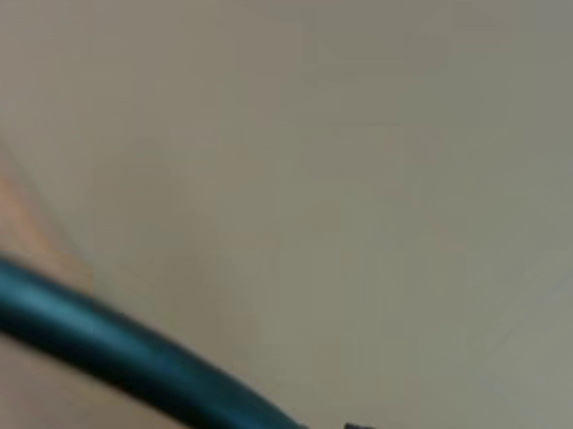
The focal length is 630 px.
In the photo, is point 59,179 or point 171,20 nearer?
point 171,20

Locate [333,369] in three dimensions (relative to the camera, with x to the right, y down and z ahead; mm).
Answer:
(36, 117, 472)

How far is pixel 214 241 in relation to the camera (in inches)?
16.89

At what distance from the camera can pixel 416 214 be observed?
362mm

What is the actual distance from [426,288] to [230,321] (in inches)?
6.21

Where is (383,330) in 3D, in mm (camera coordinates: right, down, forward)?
(68, 80, 429)

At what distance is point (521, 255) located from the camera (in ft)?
1.167

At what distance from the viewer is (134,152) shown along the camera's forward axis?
0.402 metres

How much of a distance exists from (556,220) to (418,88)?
107 millimetres

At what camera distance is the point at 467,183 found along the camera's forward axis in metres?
0.338

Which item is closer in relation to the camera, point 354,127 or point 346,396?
point 354,127

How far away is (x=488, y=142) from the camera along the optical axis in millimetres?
320

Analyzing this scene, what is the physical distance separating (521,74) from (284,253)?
19.0cm

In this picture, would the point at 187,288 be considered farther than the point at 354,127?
Yes

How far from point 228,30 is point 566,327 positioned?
0.267 meters

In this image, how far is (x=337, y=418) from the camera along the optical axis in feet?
1.673

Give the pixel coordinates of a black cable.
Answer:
(10, 309)

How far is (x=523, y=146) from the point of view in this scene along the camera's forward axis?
0.314 m
